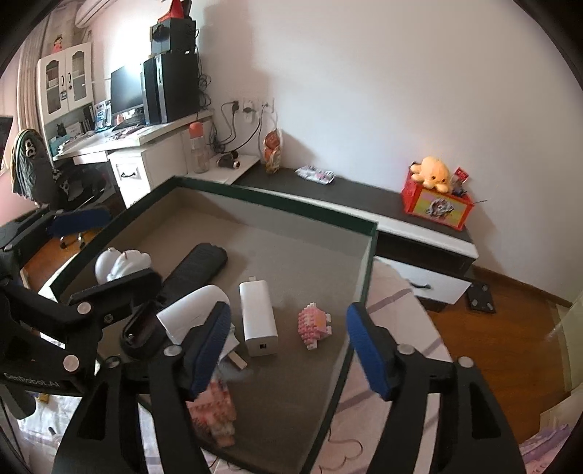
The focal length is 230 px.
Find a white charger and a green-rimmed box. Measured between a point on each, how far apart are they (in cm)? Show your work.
White charger: at (259, 330), depth ~ 14.7 cm
Green-rimmed box: at (314, 254), depth ~ 25.8 cm
Offset in the image plane ~ 7.1 cm
Depth offset = 25.8 - 14.7 = 11.1 cm
Distance = sqrt(offset in the image plane**2 + depth offset**2) = sqrt(7.1**2 + 11.1**2) = 13.2 cm
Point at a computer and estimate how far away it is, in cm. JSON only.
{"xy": [124, 94], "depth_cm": 93.0}
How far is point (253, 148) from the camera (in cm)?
117.0
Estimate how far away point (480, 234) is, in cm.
101.0
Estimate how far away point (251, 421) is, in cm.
12.9
